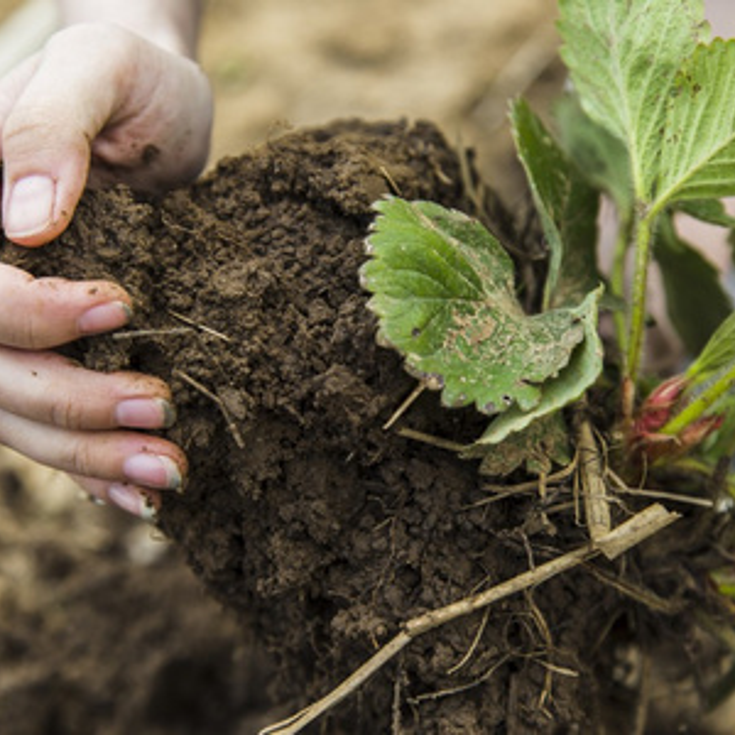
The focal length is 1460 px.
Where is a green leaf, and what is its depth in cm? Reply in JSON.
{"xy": [461, 309], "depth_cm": 34.4}
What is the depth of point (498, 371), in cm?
33.6
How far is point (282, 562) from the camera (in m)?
0.367
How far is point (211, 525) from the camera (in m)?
0.383
